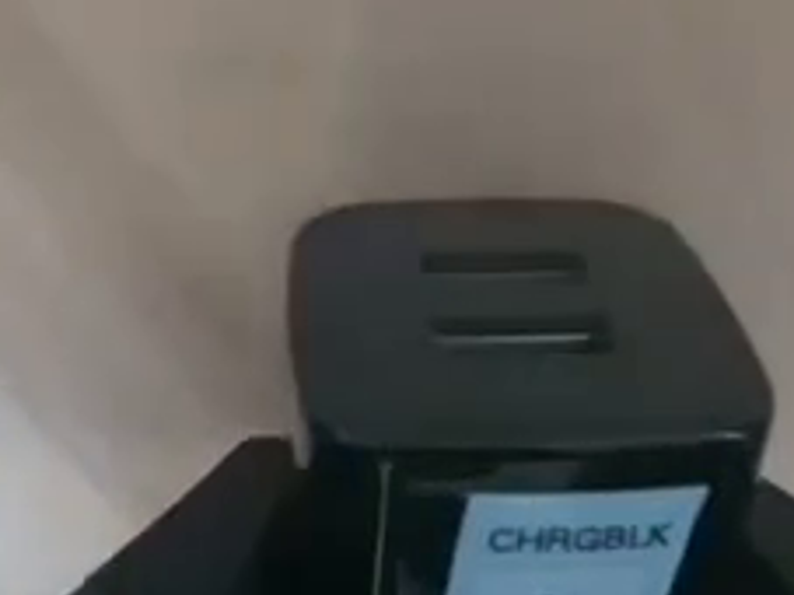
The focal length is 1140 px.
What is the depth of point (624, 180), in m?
0.102
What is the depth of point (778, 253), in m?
0.107
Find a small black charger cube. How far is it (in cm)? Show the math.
Location: (529, 414)
Edges: (311, 514), (748, 493)
Size in the image = √((748 − 311)² + (514 − 493)²) = 438 px
Real size ≈ 3.0 cm
Distance from the camera = focal length × real size / size in the image = 1140 × 3.0 / 438 = 7.8 cm
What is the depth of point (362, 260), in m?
0.087
